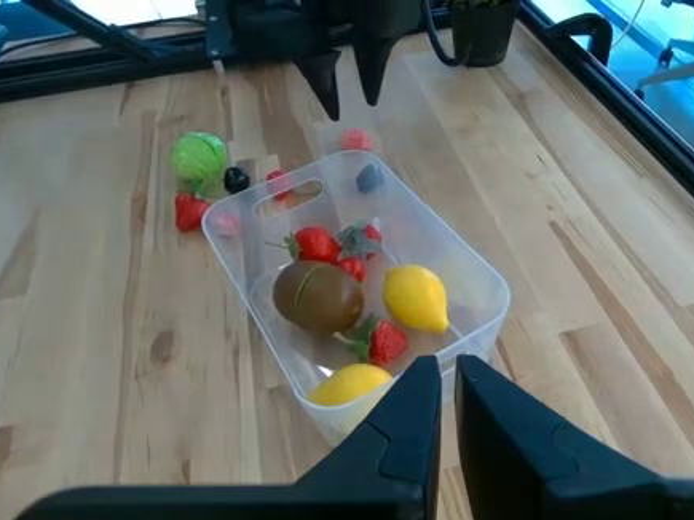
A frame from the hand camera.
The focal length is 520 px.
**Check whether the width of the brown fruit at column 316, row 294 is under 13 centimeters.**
Yes.

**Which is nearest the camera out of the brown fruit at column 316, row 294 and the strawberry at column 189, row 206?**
The brown fruit.

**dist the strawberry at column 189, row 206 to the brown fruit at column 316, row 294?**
18.9 centimeters.

